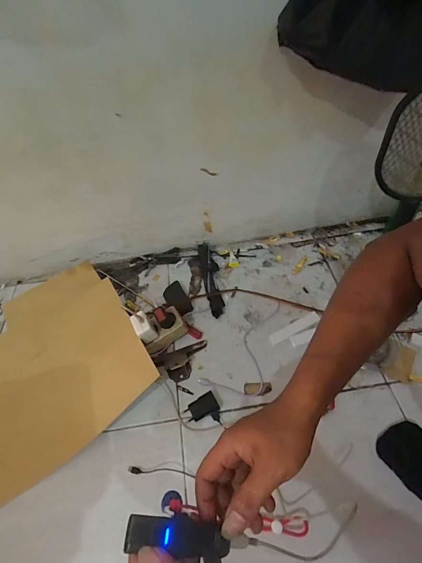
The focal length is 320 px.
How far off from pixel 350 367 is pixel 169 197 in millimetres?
532

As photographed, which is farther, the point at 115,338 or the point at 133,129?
the point at 115,338

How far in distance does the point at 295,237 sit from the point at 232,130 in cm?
33.7

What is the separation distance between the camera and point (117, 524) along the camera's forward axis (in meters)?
0.50

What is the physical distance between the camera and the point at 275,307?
0.72 meters

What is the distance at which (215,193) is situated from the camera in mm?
729

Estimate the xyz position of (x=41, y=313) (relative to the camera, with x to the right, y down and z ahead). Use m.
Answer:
(-0.381, 0.073, 0.717)

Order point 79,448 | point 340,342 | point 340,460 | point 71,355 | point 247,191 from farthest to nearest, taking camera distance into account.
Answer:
point 247,191 → point 71,355 → point 79,448 → point 340,460 → point 340,342

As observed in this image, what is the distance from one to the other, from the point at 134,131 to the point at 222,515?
1.957 feet

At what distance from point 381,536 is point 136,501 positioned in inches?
14.61

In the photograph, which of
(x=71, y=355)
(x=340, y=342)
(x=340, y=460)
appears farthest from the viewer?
(x=71, y=355)

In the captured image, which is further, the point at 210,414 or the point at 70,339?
the point at 70,339

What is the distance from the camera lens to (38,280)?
2.732ft

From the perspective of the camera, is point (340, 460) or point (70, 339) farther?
point (70, 339)

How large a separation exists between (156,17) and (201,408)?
0.63m

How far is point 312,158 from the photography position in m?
0.70

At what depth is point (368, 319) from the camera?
33.5 centimetres

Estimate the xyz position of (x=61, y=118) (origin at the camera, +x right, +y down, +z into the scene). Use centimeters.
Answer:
(-26.8, -29.3, 57.2)

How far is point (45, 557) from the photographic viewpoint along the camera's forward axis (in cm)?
47.8

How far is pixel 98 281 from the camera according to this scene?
75.0 centimetres

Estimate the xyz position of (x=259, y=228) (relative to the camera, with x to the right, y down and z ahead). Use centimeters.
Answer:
(12.8, -14.0, 84.7)

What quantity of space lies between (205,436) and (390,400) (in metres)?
0.34

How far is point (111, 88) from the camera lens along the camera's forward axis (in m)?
0.52
